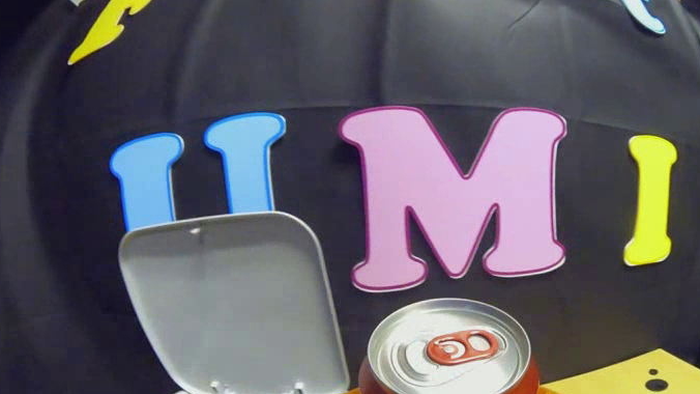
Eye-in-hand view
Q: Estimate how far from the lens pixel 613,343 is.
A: Maybe 18.3 inches.
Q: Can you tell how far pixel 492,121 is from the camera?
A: 18.3 inches or so.
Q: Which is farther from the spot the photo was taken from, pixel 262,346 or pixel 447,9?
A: pixel 447,9
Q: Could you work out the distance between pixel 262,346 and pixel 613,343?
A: Just about 27.2 inches.
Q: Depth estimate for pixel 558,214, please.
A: 18.2 inches, roughly.
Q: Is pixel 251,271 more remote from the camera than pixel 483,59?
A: No
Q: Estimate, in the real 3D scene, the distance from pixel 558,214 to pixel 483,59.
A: roughly 12.5 inches
